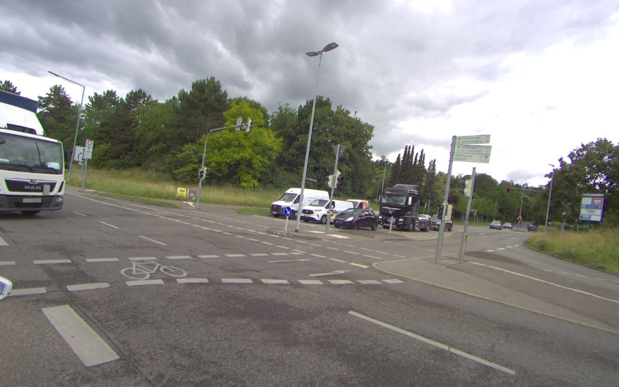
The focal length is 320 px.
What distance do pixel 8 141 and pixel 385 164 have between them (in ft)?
140

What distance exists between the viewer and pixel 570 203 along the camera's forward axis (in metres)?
41.6

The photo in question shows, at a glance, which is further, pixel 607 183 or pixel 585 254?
pixel 607 183

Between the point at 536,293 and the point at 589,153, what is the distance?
37.7 meters

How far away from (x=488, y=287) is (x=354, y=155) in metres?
46.7

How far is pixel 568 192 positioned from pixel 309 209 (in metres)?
30.2

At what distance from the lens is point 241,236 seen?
11.4 m

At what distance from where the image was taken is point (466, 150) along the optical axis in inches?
381

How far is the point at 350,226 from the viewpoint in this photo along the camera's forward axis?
2102 cm

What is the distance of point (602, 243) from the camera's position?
66.1ft

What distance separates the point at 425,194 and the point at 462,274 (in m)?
73.6

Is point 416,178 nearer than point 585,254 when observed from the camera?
No

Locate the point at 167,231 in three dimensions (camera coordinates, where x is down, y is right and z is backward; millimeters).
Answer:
(934, -4845, -10720)

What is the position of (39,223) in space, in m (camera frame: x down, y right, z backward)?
(0.60, -7.88, -9.22)

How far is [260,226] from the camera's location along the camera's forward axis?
16207 millimetres

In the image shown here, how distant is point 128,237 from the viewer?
8.50m

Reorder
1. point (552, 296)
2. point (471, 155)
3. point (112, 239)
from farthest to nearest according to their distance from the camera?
point (471, 155), point (112, 239), point (552, 296)

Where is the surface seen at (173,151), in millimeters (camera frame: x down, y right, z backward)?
(-6455, -18303, -42431)

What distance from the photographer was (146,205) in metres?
22.2

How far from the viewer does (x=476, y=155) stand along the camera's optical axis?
9.56 metres

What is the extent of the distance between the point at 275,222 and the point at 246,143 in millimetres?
23424

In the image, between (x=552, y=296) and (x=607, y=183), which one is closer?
(x=552, y=296)

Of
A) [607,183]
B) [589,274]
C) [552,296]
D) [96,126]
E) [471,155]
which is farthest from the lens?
[96,126]
